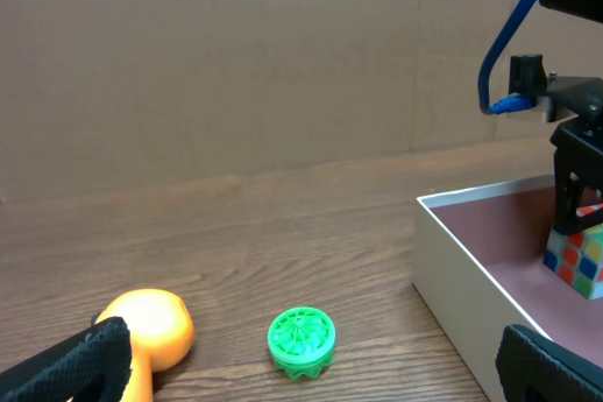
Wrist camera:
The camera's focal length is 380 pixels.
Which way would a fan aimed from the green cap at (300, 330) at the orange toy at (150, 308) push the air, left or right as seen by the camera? Left.
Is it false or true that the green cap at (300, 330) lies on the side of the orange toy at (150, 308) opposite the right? False.
